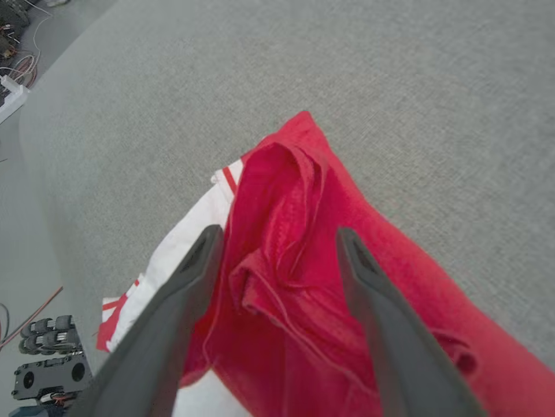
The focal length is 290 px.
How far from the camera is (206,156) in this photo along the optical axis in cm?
20.1

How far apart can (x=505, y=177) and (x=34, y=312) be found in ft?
3.28

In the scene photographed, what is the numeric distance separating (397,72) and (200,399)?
0.21 m

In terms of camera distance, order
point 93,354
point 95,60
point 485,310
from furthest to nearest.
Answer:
point 95,60 → point 93,354 → point 485,310

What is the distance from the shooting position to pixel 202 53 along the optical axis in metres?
0.25

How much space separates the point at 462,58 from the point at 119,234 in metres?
0.26

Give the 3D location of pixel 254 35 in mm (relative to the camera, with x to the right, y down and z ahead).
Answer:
(-19, -142, 230)

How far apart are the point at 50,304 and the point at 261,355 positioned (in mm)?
852

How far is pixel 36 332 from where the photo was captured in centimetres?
41.7

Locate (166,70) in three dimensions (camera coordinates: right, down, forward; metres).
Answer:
(-0.102, -0.126, 0.256)

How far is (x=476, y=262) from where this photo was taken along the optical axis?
12.6 centimetres

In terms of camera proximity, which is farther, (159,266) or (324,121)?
(324,121)

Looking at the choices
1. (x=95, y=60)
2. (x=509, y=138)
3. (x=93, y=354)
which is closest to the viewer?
(x=509, y=138)

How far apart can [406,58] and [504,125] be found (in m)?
0.07

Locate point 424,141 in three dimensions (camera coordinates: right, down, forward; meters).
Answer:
(0.077, -0.035, 0.152)

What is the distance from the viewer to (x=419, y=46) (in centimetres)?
17.6

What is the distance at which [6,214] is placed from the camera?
94.4 cm

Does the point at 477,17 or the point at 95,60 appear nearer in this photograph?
the point at 477,17

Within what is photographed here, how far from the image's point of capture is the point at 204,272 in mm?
85

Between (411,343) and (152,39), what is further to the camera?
(152,39)

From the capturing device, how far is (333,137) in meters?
0.17

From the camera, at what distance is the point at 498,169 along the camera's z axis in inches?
5.35

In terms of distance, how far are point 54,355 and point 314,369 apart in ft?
1.81
